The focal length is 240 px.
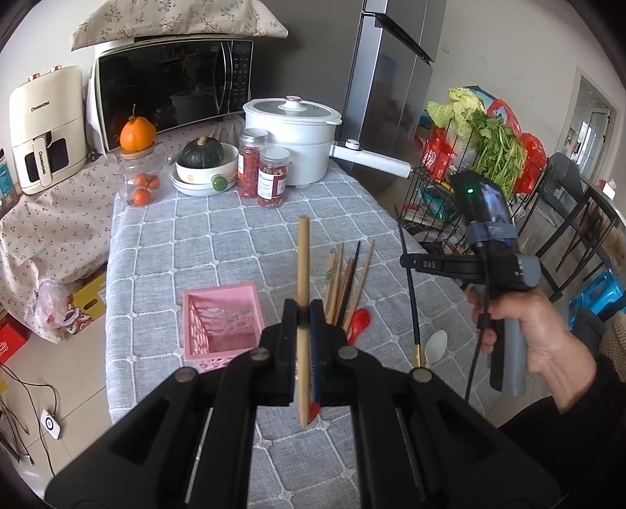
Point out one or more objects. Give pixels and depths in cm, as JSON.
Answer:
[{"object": "white pot", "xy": [292, 145], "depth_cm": 47.7}, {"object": "squash", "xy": [199, 154], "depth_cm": 45.4}, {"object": "red spoon", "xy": [360, 319], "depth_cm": 32.6}, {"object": "wooden chopstick", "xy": [302, 266], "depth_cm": 13.8}, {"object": "pink basket", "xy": [219, 327], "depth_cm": 27.3}, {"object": "white spoon", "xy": [436, 345], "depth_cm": 30.1}]

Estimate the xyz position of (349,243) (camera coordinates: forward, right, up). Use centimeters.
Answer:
(45.3, 9.0, 0.6)

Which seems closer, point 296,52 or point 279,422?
point 279,422

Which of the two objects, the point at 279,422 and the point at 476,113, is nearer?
the point at 279,422

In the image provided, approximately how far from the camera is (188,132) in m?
0.583

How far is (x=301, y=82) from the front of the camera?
68.3 centimetres

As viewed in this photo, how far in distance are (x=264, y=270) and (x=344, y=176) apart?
391 mm

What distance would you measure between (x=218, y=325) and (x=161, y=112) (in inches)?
21.09

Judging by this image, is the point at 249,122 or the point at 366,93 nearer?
the point at 249,122

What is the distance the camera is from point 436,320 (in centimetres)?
33.5

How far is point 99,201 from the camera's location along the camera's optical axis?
0.459 meters

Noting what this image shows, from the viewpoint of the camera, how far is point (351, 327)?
0.318 m

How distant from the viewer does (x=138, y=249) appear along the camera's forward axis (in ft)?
1.186

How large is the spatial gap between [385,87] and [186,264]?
76.7cm

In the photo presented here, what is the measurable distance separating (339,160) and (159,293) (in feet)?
2.183

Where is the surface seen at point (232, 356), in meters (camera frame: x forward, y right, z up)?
(0.183, -0.059, -0.093)

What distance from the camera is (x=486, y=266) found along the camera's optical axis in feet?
0.497

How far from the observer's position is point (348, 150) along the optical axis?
0.536m
